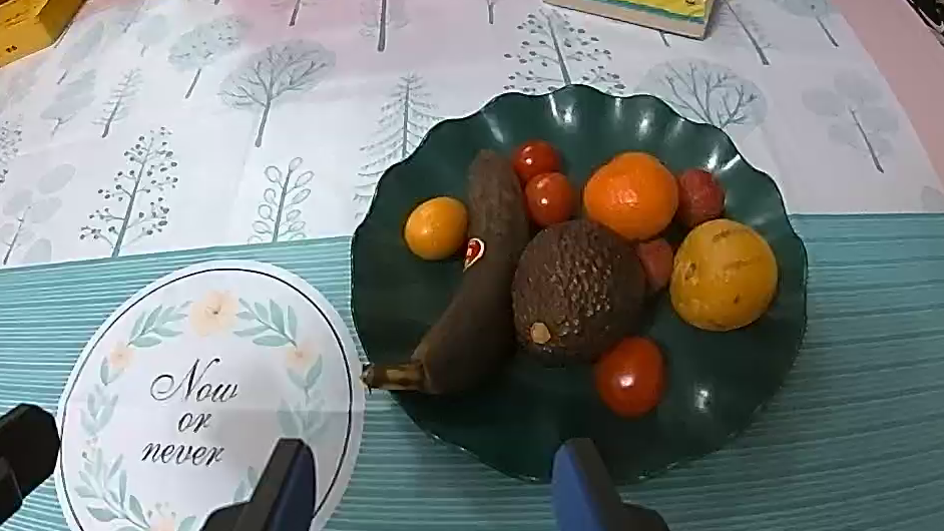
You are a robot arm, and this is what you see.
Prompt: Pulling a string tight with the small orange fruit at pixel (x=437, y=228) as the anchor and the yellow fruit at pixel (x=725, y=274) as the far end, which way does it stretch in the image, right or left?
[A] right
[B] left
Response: A

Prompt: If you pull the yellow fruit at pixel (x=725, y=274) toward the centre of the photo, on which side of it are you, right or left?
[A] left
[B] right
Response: A

